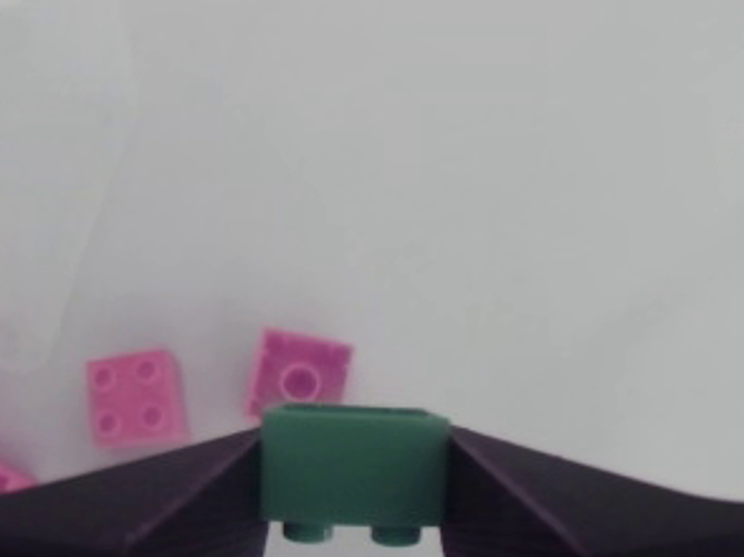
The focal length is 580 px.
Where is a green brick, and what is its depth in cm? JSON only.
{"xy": [353, 477], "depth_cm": 8.8}
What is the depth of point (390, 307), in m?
0.220
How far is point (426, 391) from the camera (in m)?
0.210
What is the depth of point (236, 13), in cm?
27.5
